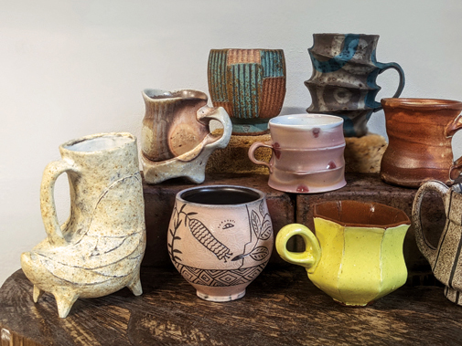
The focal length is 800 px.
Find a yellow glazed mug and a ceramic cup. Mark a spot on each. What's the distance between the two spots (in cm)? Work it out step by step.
Yellow glazed mug: pixel (351, 250), depth ≈ 69.8 cm
Ceramic cup: pixel (91, 222), depth ≈ 70.5 cm
Offset across the image ≈ 23.2 cm
Depth offset = 70.5 - 69.8 = 0.7 cm
Distance = √(offset across the image² + depth offset²) = √(23.2² + 0.7²) = 23.2 cm
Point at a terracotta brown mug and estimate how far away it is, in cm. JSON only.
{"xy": [424, 141], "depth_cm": 78.4}
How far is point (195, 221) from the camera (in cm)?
70.7
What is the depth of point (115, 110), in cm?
95.6
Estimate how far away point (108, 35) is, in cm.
93.1
